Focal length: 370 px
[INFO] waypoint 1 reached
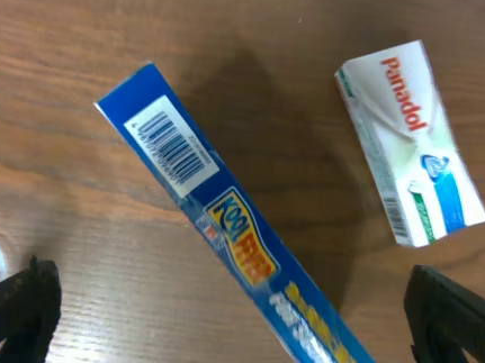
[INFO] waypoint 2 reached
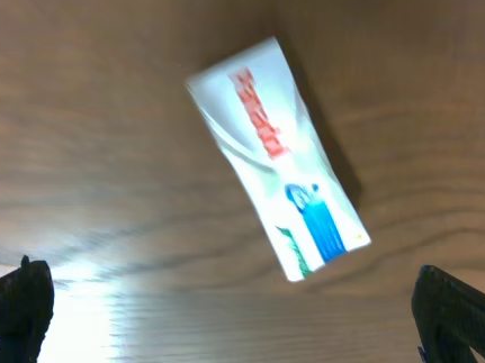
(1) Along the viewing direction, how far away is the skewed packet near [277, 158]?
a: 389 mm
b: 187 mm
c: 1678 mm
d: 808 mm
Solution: b
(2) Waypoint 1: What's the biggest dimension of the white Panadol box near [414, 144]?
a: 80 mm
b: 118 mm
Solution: b
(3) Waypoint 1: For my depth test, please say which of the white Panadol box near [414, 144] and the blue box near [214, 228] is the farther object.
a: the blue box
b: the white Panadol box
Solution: b
